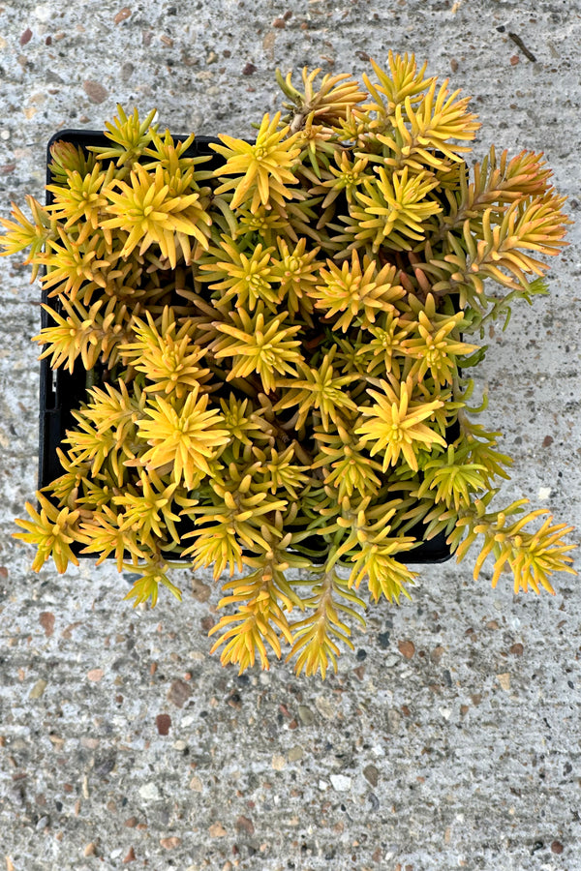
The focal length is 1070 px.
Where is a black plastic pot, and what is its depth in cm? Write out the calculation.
Pixel: (74, 385)
Opposite edges: (46, 149), (314, 559)
Apparent size = sqrt((314 - 46)^2 + (559 - 149)^2) = 490 px
Physical size ≈ 10.3 cm
Depth = focal length * physical size / apparent size = 1070 * 10.3 / 490 = 22.5 cm
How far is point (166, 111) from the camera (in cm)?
26.3
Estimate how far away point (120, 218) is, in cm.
18.6
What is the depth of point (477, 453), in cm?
20.6
